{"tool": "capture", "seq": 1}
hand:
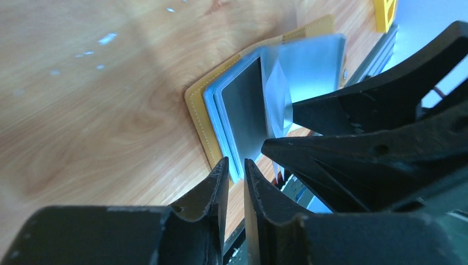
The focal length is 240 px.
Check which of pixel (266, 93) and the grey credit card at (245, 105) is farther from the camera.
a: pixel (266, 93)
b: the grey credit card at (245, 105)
b
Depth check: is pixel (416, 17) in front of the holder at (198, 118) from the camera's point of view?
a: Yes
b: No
b
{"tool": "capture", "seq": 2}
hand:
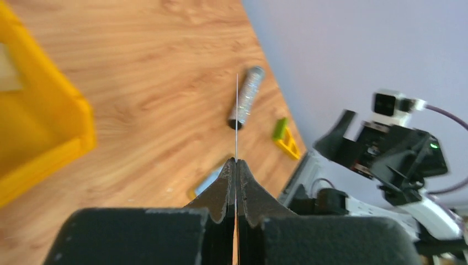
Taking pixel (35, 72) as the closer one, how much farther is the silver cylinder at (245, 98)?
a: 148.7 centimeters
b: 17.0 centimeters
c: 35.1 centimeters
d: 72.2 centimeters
c
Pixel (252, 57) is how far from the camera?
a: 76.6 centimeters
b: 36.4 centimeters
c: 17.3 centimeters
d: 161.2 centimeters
a
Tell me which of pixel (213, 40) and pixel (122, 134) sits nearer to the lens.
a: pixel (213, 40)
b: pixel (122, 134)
b
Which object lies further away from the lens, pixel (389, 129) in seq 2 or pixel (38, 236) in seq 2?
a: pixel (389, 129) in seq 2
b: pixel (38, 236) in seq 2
a
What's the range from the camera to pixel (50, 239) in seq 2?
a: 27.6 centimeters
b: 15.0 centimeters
a
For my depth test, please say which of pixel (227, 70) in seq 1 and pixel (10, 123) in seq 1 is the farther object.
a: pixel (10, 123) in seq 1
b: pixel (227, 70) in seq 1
b
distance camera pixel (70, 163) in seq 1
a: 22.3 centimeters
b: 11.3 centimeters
b
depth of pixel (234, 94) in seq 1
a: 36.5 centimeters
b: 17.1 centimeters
b
